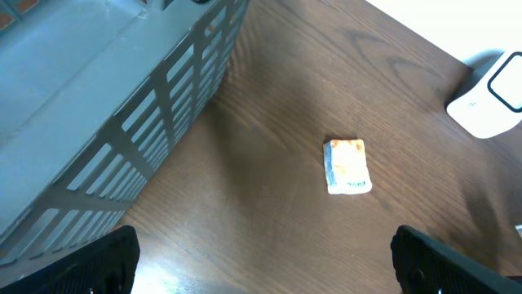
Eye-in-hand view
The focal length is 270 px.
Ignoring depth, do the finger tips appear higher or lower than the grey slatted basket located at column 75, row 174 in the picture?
Lower
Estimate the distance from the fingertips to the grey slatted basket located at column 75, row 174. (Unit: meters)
About 0.093 metres
